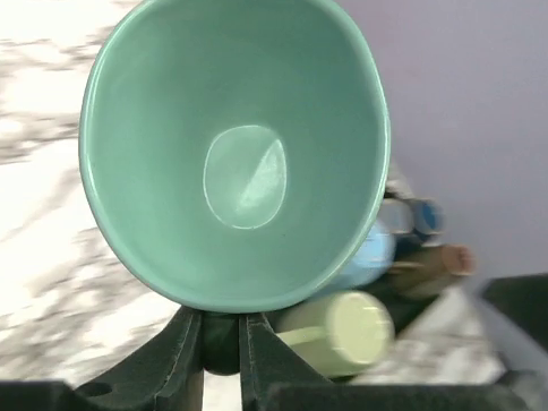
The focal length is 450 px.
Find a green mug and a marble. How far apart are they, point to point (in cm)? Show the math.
Green mug: pixel (233, 128), depth ≈ 17.1 cm
Marble: pixel (2, 283), depth ≈ 40.0 cm
Gap in the image plane ≈ 22.8 cm
Depth gap = 40.0 - 17.1 = 22.9 cm
Distance = √(gap in the image plane² + depth gap²) = √(22.8² + 22.9²) = 32.3 cm
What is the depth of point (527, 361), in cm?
66.5
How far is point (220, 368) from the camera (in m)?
0.14
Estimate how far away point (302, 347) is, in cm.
45.2
